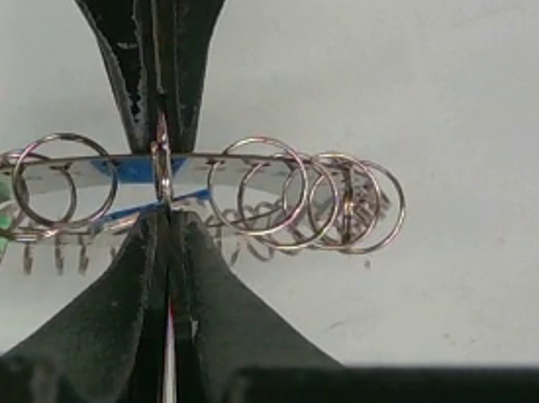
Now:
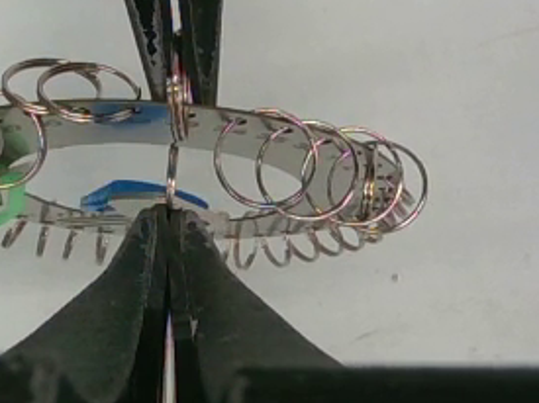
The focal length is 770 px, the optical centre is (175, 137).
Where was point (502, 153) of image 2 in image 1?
[477, 136]
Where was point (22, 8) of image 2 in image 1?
out of view
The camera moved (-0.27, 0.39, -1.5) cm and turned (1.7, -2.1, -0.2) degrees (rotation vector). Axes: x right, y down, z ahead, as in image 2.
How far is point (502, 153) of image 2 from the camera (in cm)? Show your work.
Same point in image 1: (477, 136)
Lens distortion: small
With the camera's turn undone = (477, 136) rotated by (-1.7, 2.1, 0.2) degrees = (510, 160)
Parallax in x = 510 - 502 = 8 px, too small to triangulate
Estimated depth ~ 45.1 cm
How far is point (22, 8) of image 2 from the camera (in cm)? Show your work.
Same point in image 1: out of view, so can't triangulate
Estimated depth ~ 40.7 cm
